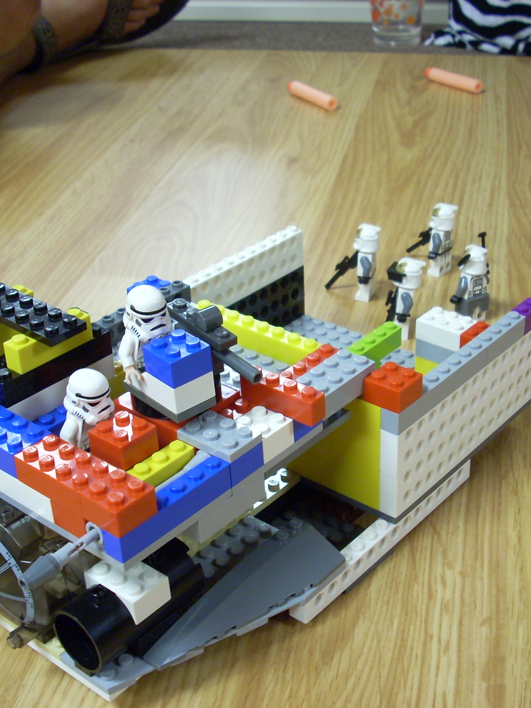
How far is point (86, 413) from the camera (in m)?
0.337
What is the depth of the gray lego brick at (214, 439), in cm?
34.3
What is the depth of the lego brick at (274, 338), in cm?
40.4
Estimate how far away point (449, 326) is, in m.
0.469
